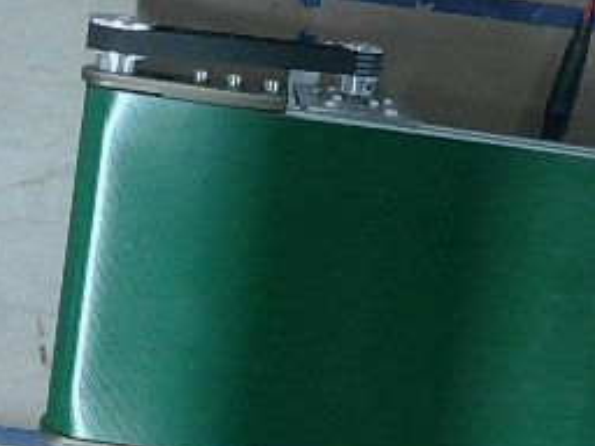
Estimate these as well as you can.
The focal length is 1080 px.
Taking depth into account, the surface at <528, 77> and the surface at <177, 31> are 17 cm apart.
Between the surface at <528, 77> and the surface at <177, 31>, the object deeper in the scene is the surface at <528, 77>.
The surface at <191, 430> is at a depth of 45 cm.
